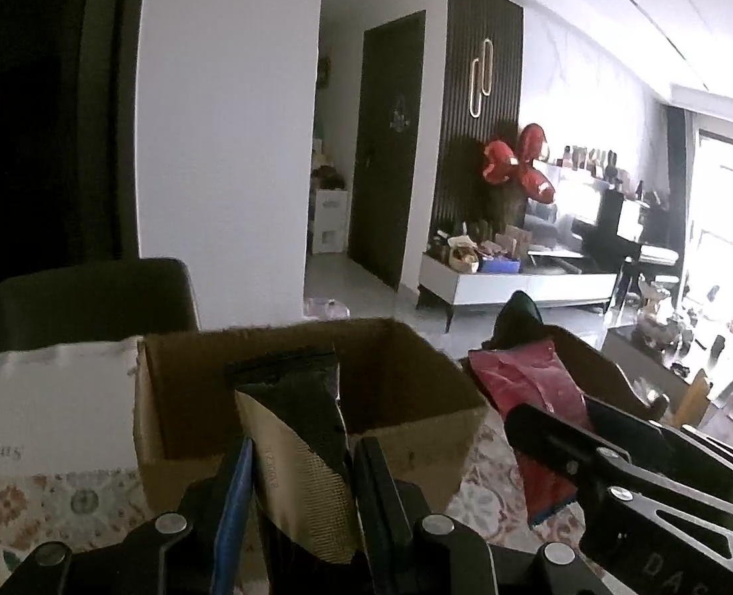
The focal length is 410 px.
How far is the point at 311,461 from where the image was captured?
11.2 cm

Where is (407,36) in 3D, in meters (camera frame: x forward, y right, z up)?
(2.570, 0.369, 1.920)

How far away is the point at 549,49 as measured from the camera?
251.5 centimetres

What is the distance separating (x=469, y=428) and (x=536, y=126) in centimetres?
288.3

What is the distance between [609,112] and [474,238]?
2.076m

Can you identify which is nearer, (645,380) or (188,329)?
(188,329)

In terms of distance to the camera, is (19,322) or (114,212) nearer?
(19,322)

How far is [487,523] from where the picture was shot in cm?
34.4

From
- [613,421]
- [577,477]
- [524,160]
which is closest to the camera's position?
[577,477]

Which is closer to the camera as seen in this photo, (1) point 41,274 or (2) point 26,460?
(2) point 26,460

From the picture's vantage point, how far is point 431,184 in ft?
8.438

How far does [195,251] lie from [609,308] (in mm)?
3529

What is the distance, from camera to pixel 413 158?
9.011 ft

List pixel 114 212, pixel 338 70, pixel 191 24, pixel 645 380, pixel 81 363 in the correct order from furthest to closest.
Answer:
pixel 338 70 → pixel 645 380 → pixel 114 212 → pixel 191 24 → pixel 81 363

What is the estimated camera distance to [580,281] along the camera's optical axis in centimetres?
297.7

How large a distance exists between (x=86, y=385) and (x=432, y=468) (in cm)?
45.4

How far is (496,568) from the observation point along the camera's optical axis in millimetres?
65

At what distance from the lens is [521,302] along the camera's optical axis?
71.6 centimetres

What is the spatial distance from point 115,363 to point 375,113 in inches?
123.83

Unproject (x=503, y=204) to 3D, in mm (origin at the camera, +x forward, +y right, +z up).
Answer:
(2654, 946, 645)

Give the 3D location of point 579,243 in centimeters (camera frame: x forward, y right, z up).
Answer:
(329.1, 190.9, 51.8)

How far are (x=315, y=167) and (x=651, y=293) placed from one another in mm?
3037

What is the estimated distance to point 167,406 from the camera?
12.34 inches
